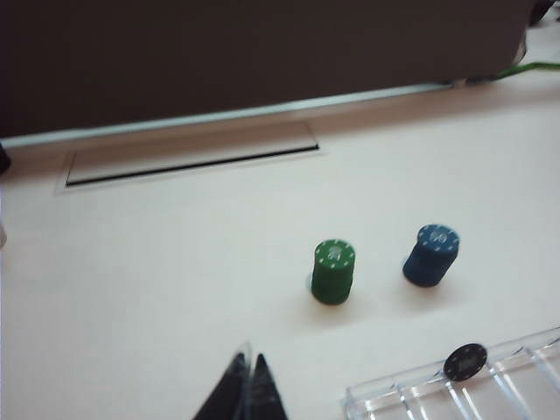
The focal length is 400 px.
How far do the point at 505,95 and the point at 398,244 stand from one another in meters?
0.46

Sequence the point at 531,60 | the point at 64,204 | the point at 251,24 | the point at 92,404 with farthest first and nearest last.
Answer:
the point at 531,60
the point at 251,24
the point at 64,204
the point at 92,404

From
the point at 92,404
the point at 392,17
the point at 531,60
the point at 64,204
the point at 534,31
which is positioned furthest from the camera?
the point at 534,31

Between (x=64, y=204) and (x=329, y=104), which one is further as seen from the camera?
(x=329, y=104)

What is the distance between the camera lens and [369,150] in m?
0.60

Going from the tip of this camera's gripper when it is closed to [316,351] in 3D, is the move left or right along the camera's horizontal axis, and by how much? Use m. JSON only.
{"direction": "right", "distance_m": 0.035}

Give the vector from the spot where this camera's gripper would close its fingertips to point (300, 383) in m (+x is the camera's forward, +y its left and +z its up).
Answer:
(0.238, -0.020, -0.106)

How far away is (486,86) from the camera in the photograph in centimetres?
76.5

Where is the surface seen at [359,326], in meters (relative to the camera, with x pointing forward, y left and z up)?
(0.372, -0.067, -0.108)

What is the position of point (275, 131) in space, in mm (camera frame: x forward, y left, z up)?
(657, 20, 132)

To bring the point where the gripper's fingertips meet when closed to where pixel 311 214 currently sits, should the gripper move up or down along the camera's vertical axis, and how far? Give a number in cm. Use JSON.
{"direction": "up", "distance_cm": 3.3}

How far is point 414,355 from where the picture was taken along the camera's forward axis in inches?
13.76

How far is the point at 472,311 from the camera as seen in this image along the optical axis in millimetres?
382

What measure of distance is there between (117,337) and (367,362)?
0.751ft

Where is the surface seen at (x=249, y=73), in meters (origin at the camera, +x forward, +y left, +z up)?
(0.639, 0.061, 0.221)

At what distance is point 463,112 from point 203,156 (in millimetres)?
448

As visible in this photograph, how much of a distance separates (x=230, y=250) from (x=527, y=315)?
0.31 metres

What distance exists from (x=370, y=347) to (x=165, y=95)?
0.49m

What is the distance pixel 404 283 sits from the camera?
41.0 centimetres

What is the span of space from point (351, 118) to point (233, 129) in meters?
0.20

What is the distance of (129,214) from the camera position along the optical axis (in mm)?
506

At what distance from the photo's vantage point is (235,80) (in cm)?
64.2

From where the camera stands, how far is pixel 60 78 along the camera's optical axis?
0.58 m

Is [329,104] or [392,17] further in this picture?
[329,104]

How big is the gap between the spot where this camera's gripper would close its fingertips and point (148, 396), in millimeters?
280

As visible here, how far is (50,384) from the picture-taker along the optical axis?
1.108 ft

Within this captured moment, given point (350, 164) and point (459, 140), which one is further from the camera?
point (459, 140)
